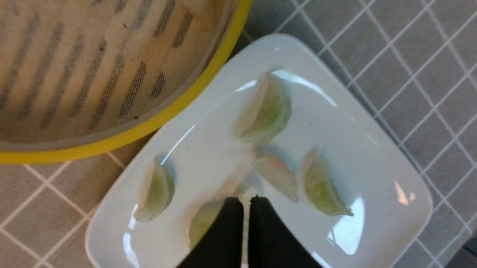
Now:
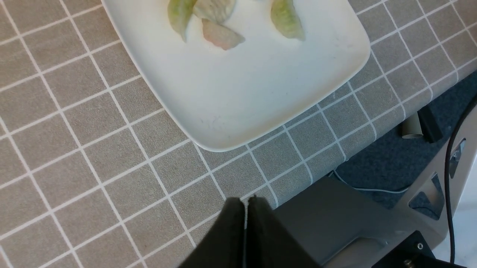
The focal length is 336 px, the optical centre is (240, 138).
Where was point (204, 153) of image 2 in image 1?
out of view
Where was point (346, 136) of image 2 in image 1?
out of view
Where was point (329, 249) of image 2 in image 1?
out of view
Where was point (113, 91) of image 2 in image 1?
out of view
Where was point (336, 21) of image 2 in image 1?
[385, 173]
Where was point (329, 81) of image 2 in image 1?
[388, 245]
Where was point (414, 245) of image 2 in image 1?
out of view
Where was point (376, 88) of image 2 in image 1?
[437, 219]
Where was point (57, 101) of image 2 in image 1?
out of view
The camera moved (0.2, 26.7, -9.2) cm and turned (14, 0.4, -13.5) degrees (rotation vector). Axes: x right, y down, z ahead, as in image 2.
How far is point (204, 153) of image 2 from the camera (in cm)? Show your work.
Same point in image 1: out of view, so can't triangulate
Depth ≈ 34.0 cm
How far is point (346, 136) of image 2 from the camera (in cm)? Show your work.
Same point in image 1: out of view, so can't triangulate
Depth ≈ 38.5 cm
